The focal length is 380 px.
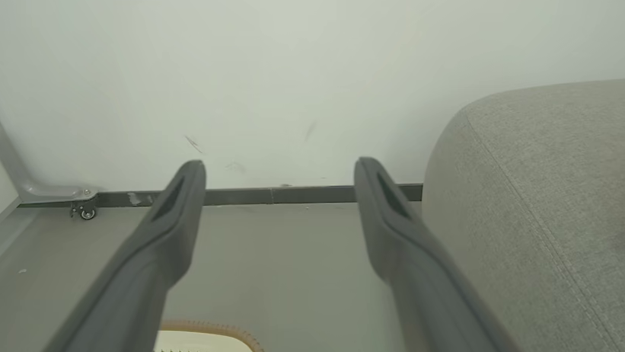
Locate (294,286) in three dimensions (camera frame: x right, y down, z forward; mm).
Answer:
(-35, 217, 743)

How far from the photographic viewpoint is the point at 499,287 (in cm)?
36.6

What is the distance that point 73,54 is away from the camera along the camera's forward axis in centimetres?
75.7

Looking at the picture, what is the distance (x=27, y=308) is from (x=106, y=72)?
21.09 inches

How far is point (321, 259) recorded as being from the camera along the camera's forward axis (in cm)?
79.6

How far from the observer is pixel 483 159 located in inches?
18.02

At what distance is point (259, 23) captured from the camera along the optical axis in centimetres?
70.2

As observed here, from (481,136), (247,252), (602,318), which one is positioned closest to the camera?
(602,318)

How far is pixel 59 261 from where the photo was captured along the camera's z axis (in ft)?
2.68

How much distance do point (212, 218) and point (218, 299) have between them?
0.818 ft

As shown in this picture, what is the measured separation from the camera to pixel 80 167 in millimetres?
923

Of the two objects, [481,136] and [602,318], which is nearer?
[602,318]

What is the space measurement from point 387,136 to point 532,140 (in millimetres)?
407

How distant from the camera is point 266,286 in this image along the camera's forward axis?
74.5 centimetres

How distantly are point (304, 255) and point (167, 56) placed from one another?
19.84 inches

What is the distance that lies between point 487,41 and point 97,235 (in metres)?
0.94

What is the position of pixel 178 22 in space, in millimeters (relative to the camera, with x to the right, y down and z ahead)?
(-258, -297, 710)

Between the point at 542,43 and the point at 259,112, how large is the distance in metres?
0.52

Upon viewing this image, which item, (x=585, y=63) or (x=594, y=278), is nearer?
(x=594, y=278)

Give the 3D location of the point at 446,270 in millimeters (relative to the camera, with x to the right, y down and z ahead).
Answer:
(27, 20, 82)

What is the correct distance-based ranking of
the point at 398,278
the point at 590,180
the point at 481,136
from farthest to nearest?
the point at 481,136
the point at 590,180
the point at 398,278

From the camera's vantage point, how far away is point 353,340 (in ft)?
2.12
